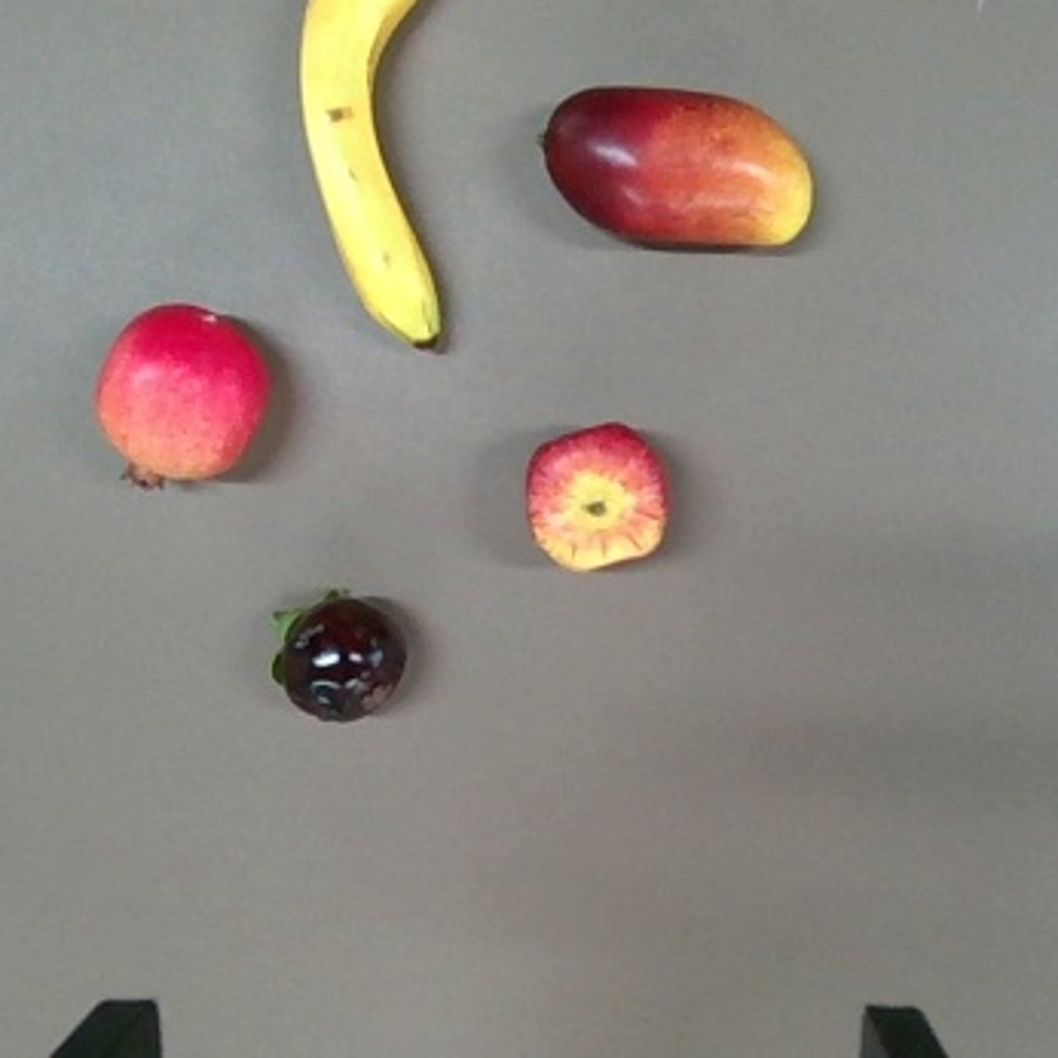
To tow the yellow banana toward the nearer side edge of the picture, do you pull it right?
Answer:
no
Relative to the yellow banana, is steering to the left a move away from or toward it?
Answer:
toward
